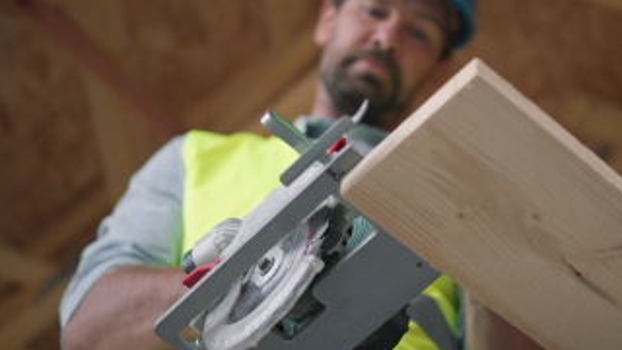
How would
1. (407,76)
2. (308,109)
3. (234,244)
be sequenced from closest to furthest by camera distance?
(234,244)
(407,76)
(308,109)

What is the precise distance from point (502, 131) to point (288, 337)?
1.73 feet

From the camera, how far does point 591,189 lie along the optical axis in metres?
0.97

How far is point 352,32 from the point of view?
8.27 ft

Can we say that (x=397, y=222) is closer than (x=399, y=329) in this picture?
Yes

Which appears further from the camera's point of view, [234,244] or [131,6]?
[131,6]

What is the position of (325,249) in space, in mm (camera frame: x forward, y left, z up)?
(1257, -16, -83)

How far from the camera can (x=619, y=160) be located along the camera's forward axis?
3236 mm

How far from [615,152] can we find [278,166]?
148cm

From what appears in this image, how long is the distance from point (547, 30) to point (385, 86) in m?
0.93

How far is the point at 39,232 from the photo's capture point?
3.40 meters

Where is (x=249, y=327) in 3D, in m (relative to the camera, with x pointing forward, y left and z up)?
(1.22, 0.06, -0.16)

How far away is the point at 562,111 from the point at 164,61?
1166 millimetres

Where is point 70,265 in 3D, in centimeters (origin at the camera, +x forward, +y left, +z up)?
(335, 69, -26)

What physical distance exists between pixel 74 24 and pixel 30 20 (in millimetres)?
116

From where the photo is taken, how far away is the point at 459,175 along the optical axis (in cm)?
97

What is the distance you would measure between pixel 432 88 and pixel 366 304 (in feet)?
4.62

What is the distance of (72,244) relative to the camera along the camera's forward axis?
11.1 feet

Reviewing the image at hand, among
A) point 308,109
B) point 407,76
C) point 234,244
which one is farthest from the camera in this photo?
point 308,109

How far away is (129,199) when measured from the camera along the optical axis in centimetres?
223

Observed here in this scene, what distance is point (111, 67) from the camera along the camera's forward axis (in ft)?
10.4

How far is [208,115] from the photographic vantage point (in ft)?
10.8

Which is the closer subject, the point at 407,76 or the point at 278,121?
the point at 278,121
